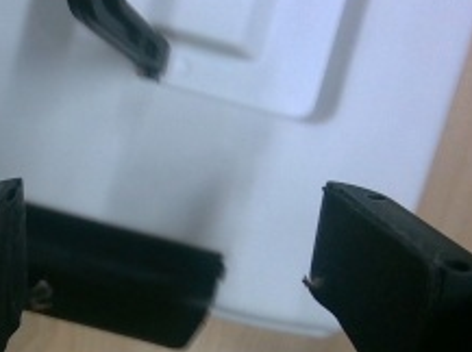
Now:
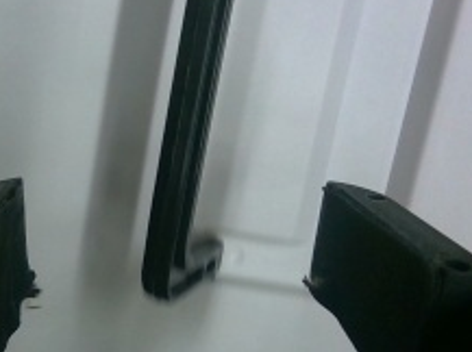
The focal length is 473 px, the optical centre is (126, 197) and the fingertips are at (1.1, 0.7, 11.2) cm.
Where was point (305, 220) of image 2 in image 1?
[254, 33]
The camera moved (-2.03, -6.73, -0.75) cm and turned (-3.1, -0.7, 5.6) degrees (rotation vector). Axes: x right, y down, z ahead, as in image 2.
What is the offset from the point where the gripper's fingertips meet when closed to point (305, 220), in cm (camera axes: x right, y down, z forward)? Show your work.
Match in image 1: (254, 33)
Lens distortion: small
With the camera's turn undone = (254, 33) rotated by (3.1, 0.7, -5.6) degrees = (245, -9)
Shift in y = -9 - 220 = -229 px
Pixels from centre = -9 - 197 = -206 px
Depth = (focal length * move down - pixels from centre * move ahead) / shift = (473 * (-6.73) - (-206) * (-0.75)) / (-229) = (-3183.29 - 154.5) / (-229) = -3337.79 / (-229) = 14.6 cm
Right of the camera = (x - centre x) * depth / focal length = (305 - 126) * 14.6 / 473 = 5.5 cm
Down from the camera = (y - centre y) * depth / focal length = (220 - 197) * 14.6 / 473 = 0.7 cm
From the fingertips = (right, down, depth) - fingertips = (5.5, 0.7, 14.6) - (1.1, 0.7, 11.2) = (4.4, 0.0, 3.4) cm
Between the fingers? no
